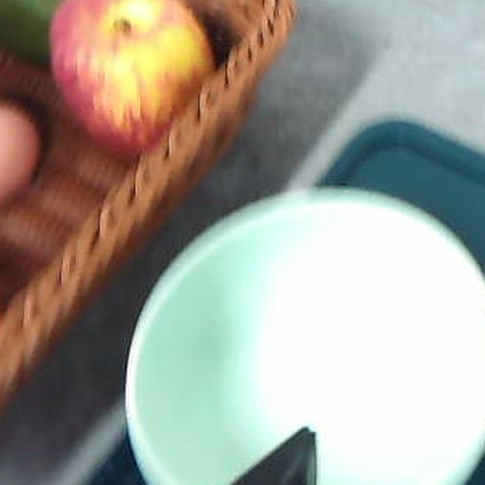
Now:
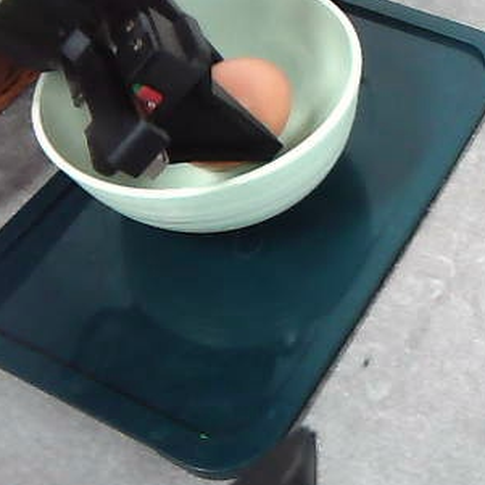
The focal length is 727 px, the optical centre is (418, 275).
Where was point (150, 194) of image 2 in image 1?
out of view
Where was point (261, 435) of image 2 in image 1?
out of view
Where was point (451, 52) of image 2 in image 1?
out of view
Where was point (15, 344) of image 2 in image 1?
out of view
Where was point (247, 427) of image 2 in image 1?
out of view
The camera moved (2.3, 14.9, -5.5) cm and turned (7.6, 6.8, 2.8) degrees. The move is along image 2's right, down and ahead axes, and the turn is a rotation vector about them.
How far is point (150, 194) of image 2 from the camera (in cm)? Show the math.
Same point in image 1: out of view, so can't triangulate
Depth ≈ 26.4 cm
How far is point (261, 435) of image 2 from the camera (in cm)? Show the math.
Same point in image 1: out of view, so can't triangulate
Depth ≈ 27.6 cm
